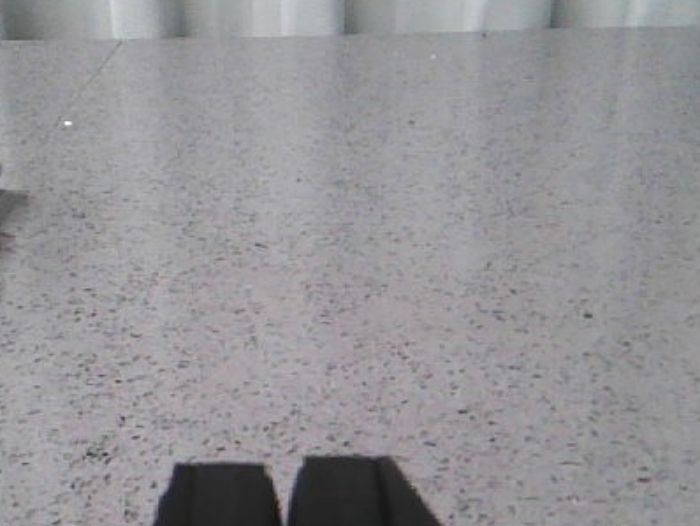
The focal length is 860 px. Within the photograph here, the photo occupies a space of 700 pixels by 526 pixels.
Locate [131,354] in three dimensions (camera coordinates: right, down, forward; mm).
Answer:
(-71, 30, 277)

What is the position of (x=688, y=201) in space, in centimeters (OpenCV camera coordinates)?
(14.4, -2.6, 39.1)

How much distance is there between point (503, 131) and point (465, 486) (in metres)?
0.28

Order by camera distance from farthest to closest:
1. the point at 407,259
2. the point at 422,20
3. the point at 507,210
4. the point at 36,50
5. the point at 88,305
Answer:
the point at 422,20
the point at 36,50
the point at 507,210
the point at 407,259
the point at 88,305

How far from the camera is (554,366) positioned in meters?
0.28

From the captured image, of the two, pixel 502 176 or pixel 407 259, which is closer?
pixel 407 259

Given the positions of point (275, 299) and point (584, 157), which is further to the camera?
point (584, 157)

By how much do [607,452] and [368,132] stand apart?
266mm

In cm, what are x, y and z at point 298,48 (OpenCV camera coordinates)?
(-3.8, -15.5, 63.2)

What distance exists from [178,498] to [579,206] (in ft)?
1.03

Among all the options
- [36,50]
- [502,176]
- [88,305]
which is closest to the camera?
[88,305]

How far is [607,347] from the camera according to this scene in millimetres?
287

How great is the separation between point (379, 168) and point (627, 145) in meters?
0.13

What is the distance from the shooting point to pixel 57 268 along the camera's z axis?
0.33m

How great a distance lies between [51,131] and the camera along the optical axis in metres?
0.47

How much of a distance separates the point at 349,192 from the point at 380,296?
0.10m

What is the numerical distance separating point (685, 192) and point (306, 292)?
18.6 centimetres

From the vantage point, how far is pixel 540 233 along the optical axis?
1.185 feet

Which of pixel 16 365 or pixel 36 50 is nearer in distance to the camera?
pixel 16 365

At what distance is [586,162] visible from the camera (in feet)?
1.41

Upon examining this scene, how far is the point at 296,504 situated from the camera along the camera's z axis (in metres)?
0.10

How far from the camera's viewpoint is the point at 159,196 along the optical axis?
1.290 feet

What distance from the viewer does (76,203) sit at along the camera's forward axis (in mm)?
384
